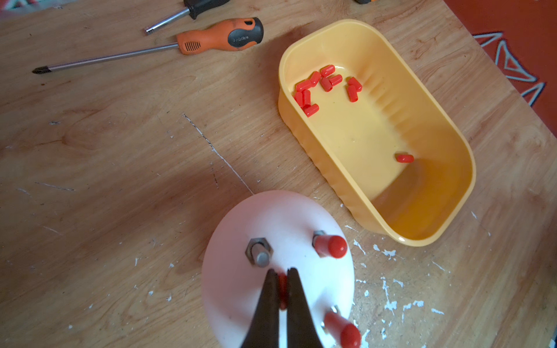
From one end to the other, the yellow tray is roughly 25 centimetres.
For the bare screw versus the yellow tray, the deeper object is the yellow tray.
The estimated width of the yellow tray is 17 centimetres.
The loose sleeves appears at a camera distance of 28 centimetres.
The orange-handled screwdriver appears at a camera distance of 25 centimetres.
